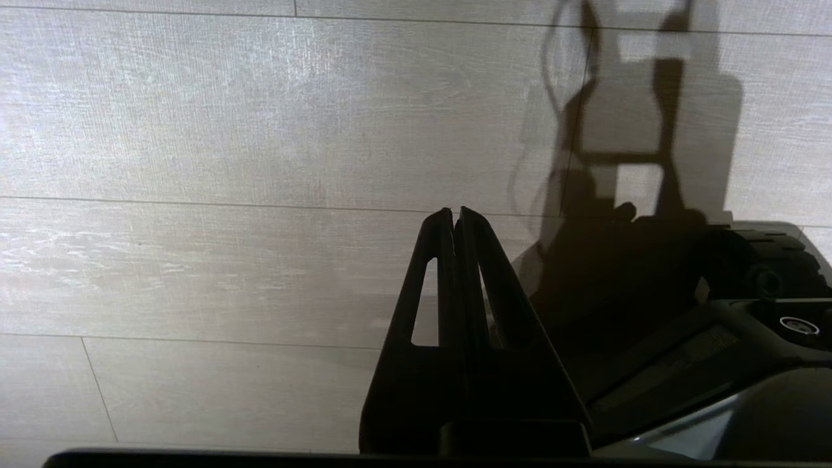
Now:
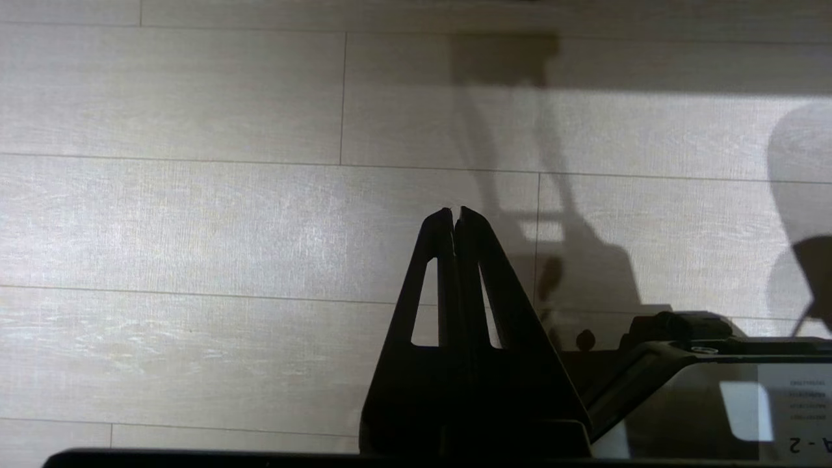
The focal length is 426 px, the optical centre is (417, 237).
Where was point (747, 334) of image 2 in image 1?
[816, 245]
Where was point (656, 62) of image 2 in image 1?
out of view
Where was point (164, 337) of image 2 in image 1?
[109, 251]
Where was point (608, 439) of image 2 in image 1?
[652, 437]
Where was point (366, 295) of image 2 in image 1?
[349, 201]
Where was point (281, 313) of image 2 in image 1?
[245, 223]
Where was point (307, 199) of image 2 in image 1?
[254, 72]
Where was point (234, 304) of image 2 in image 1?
[185, 213]
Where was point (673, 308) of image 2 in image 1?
[734, 217]
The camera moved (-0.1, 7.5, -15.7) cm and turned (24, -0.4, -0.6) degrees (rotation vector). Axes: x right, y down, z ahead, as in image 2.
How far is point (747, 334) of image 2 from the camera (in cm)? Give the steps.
Match in image 1: (816, 245)
Lens distortion: small
Without the rotation = (816, 245) rotated by (-24, 0.4, 0.6) degrees = (864, 442)
Parallax in x = 864 − 747 = 117 px
Pixels from centre = 864 − 417 = 447 px
Depth = (focal length × move right − pixels from centre × move ahead) ÷ parallax = (426 × (-0.1) − 447 × (-15.7)) ÷ 117 = (-42.6 − (-7017.9)) ÷ 117 = 6975.3 ÷ 117 = 59.6 cm
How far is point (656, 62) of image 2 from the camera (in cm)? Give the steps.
Match in image 1: out of view, so can't triangulate
Depth by eye ≈ 60.5 cm
